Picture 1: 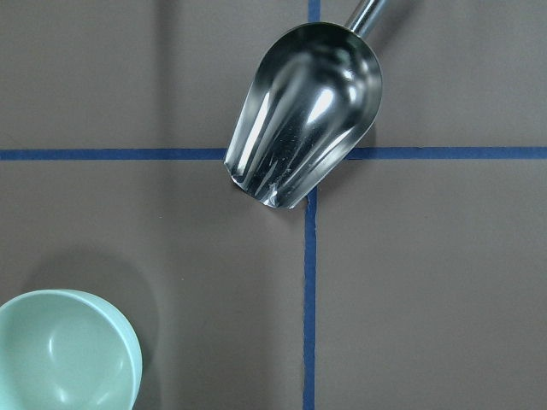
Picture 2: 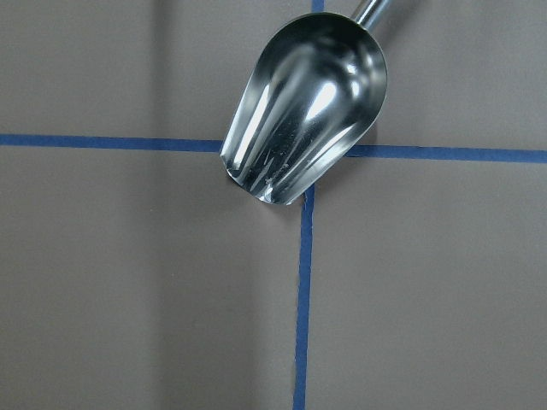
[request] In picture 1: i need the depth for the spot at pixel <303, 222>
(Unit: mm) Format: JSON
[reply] {"estimate_mm": 339}
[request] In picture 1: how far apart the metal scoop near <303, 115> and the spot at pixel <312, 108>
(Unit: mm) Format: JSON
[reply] {"estimate_mm": 8}
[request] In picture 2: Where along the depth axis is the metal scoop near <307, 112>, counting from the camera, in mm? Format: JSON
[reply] {"estimate_mm": 303}
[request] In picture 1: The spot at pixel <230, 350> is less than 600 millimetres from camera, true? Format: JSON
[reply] {"estimate": true}
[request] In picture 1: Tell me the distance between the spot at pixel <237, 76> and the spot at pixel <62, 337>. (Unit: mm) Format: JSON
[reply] {"estimate_mm": 284}
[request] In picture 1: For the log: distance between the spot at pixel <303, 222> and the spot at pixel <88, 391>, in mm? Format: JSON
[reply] {"estimate_mm": 250}
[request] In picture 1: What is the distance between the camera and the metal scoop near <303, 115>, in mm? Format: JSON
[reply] {"estimate_mm": 313}
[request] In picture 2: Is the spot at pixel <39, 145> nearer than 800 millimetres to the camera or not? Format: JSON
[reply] {"estimate": true}
